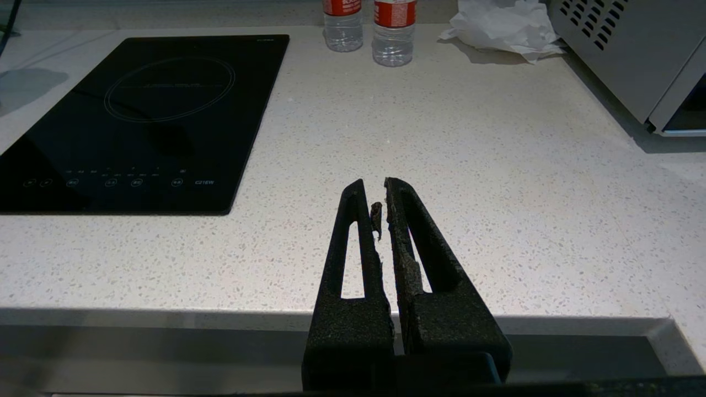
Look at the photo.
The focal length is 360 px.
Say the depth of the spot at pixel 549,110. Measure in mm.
453 millimetres
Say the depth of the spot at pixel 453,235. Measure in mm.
325 millimetres
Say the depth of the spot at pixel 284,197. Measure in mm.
363 millimetres
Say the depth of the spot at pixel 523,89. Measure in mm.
490 millimetres
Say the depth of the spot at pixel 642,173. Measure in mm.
374 millimetres
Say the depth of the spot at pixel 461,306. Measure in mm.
80 millimetres
